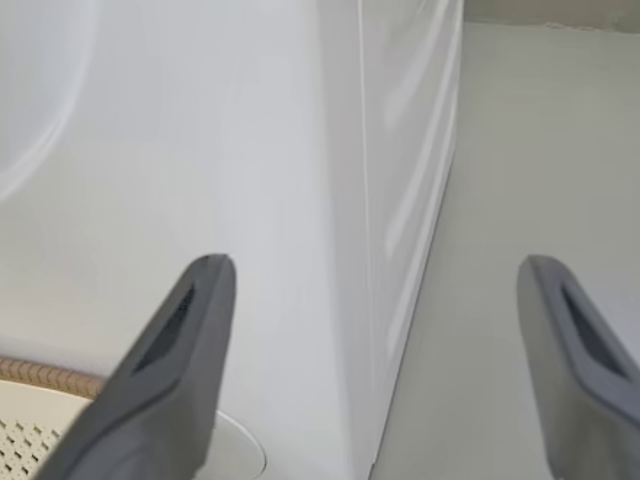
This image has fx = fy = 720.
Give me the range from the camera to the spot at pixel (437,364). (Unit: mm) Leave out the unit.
581
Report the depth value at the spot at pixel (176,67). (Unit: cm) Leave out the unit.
25.9
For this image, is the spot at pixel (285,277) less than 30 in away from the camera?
yes
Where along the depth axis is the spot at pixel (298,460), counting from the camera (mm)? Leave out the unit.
427
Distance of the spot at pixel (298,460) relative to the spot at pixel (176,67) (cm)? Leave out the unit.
25.9
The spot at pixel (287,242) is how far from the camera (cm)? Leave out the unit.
30.4
